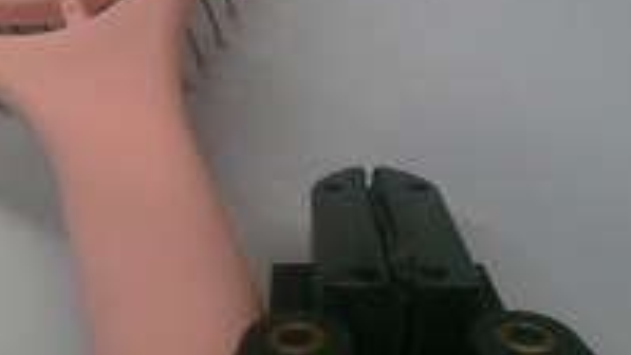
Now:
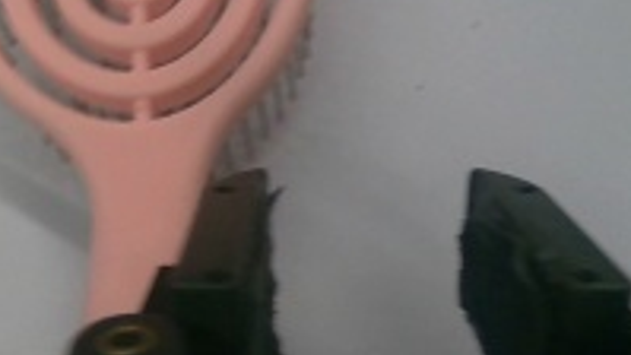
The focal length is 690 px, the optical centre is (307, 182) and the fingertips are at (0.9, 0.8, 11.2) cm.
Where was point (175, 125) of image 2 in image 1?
[121, 17]
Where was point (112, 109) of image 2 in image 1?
[27, 21]
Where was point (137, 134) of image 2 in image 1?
[76, 39]
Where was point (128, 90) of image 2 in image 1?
out of view
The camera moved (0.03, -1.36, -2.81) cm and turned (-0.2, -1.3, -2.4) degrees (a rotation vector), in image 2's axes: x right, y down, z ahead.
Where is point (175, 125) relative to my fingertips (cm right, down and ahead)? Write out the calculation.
Match in image 1: (121, 17)
Lens distortion: small
Without the rotation = (121, 17) rotated by (0.2, 1.3, 2.4) degrees = (145, 8)
Disparity in y = 8 - 125 = -117 px
Pixels from centre = 8 - 182 = -174 px
Depth = (focal length * move down - pixels from centre * move ahead) / disparity = (690 * (-1.36) - (-174) * (-2.81)) / (-117) = (-938.4 - 488.94) / (-117) = -1427.34 / (-117) = 12.2 cm
Right of the camera = (x - centre x) * depth / focal length = (175 - 307) * 12.2 / 690 = -2.3 cm
Down from the camera = (y - centre y) * depth / focal length = (125 - 182) * 12.2 / 690 = -1.0 cm
Offset = (right, down, depth) - fingertips = (-2.3, -1.0, 12.2) - (0.9, 0.8, 11.2) = (-3.2, -1.8, 1.0) cm
Would the fingertips close on that exact spot? maybe
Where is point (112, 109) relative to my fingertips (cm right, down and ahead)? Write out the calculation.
Match in image 1: (27, 21)
Lens distortion: small
Without the rotation = (27, 21) rotated by (0.2, 1.3, 2.4) degrees = (52, 9)
Disparity in y = 9 - 109 = -100 px
Pixels from centre = 9 - 182 = -173 px
Depth = (focal length * move down - pixels from centre * move ahead) / disparity = (690 * (-1.36) - (-173) * (-2.81)) / (-100) = (-938.4 - 486.13) / (-100) = -1424.53 / (-100) = 14.2 cm
Right of the camera = (x - centre x) * depth / focal length = (112 - 307) * 14.2 / 690 = -4.0 cm
Down from the camera = (y - centre y) * depth / focal length = (109 - 182) * 14.2 / 690 = -1.5 cm
Offset = (right, down, depth) - fingertips = (-4.0, -1.5, 14.2) - (0.9, 0.8, 11.2) = (-4.9, -2.3, 3.0) cm
Would the fingertips close on that exact spot? no
